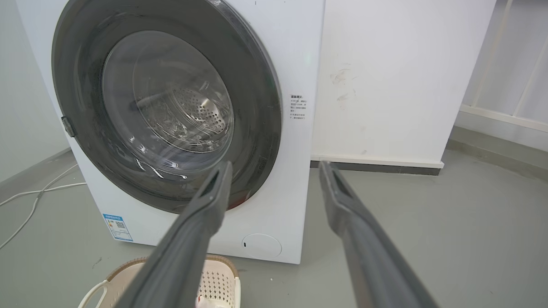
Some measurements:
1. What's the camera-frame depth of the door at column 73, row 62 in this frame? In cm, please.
~42.3 centimeters.
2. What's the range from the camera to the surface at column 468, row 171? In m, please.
~1.133 meters.
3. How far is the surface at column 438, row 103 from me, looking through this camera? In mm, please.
~949 millimeters.
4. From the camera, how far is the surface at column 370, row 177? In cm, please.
~109.9 centimeters.
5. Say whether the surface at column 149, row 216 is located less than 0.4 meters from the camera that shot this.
No.
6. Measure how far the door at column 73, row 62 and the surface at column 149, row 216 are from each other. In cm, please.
~42.3 centimeters.
